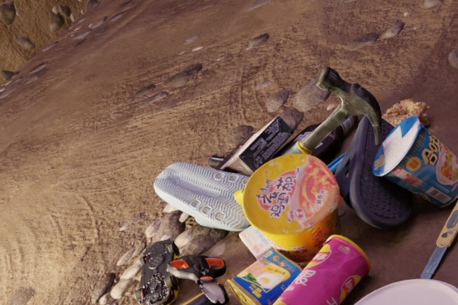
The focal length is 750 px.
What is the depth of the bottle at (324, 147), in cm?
132.6
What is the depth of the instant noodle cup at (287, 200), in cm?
108.5
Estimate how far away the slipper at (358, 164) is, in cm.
112.6
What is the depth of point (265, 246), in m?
1.166
